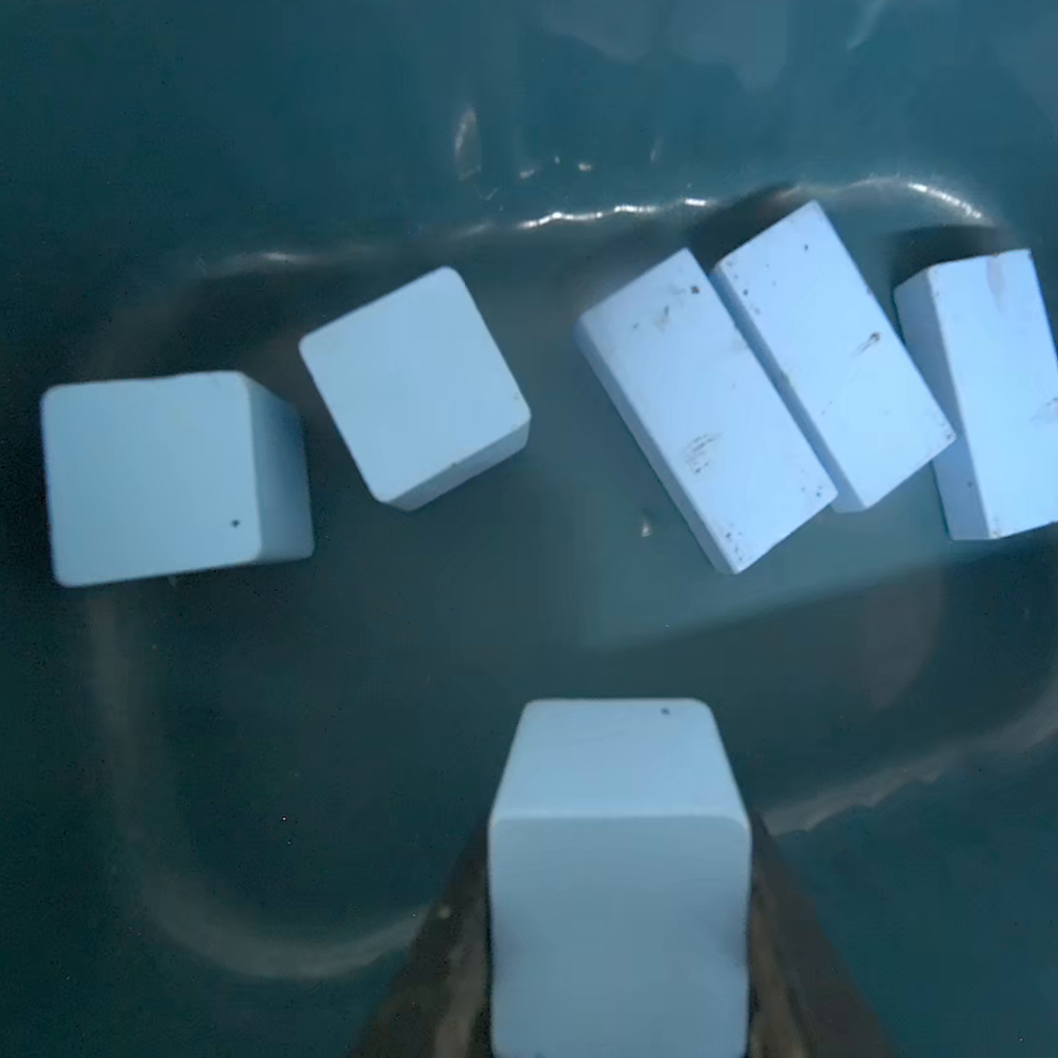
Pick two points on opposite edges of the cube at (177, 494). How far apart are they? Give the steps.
Real span ≈ 3.0 cm
Opposite edges: (167, 377), (184, 572)
Span in pixels = sqrt((184 - 167)^2 + (572 - 377)^2) = 196 px
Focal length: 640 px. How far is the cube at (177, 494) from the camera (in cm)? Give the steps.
Distance = focal length * real span / span in pixels = 640 * 3.0 / 196 = 9.8 cm
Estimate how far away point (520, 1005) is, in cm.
7.0
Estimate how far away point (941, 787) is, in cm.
14.9
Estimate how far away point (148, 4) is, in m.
0.086
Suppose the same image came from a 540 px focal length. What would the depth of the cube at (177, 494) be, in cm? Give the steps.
Distance = focal length * real span / span in pixels = 540 * 3.0 / 196 = 8.3 cm
